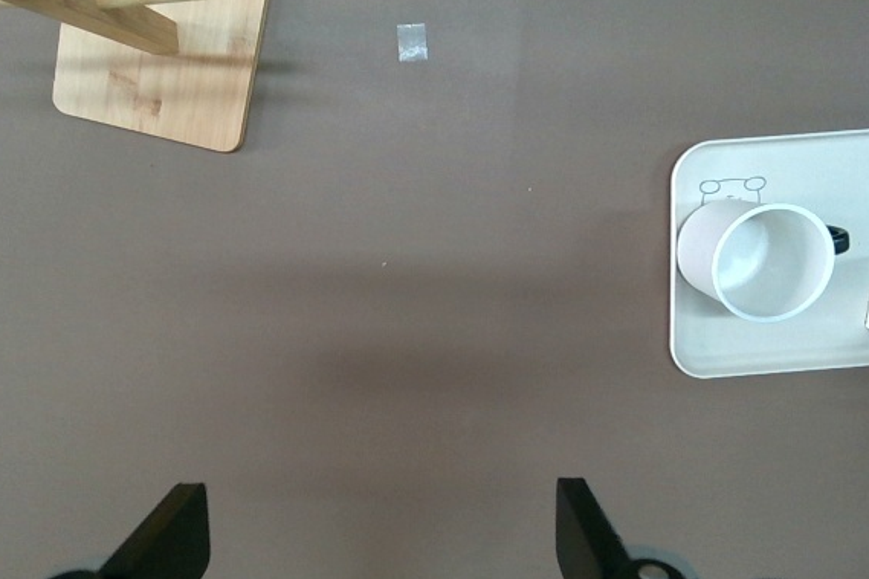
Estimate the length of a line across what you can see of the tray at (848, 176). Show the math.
Actual span ≈ 22.0 cm
Edge pixels: (788, 136), (788, 370)
Span in the image = 370 - 136 = 234 px
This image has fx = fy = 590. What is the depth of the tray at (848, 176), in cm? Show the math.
Distance = focal length × actual span / span in the image = 590 × 22.0 / 234 = 55.5 cm
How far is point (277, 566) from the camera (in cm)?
59.9
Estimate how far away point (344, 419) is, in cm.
56.8
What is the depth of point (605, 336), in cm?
55.5
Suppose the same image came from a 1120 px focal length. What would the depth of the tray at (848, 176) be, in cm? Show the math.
Distance = focal length × actual span / span in the image = 1120 × 22.0 / 234 = 105.3 cm
